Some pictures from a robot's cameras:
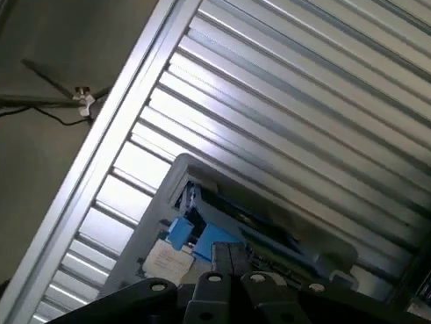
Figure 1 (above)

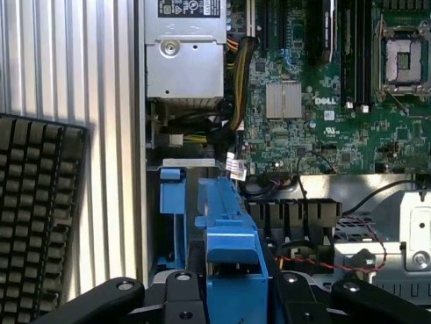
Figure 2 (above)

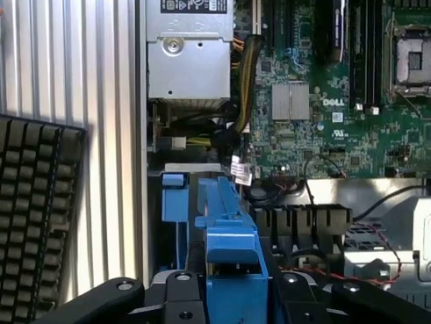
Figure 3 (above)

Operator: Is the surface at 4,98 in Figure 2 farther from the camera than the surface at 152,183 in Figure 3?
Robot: yes
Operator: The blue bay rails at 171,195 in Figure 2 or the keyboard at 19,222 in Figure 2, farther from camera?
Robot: the keyboard
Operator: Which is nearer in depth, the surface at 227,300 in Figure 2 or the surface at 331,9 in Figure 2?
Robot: the surface at 227,300 in Figure 2
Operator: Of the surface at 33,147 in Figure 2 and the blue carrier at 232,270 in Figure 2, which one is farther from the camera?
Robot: the surface at 33,147 in Figure 2
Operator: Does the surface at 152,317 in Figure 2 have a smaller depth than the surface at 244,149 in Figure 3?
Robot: yes
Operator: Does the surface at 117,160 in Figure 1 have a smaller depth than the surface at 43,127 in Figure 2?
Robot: yes
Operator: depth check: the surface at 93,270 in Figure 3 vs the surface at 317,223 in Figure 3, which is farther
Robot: the surface at 93,270 in Figure 3
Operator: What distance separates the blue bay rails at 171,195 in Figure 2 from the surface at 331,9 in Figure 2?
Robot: 0.256 m
